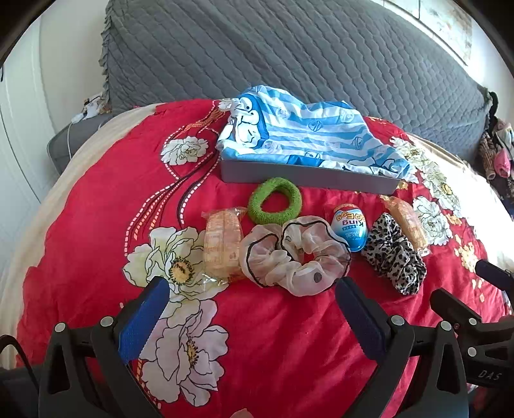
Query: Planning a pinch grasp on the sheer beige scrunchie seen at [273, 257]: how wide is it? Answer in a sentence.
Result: I'd say 7.2 centimetres.
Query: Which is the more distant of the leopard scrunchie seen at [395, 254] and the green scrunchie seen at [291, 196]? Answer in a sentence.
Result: The green scrunchie sits farther back.
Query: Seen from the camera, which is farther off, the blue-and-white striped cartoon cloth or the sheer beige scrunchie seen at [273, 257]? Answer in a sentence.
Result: The blue-and-white striped cartoon cloth is the farther one.
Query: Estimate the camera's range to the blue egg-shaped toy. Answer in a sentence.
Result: That's 20.3 centimetres.
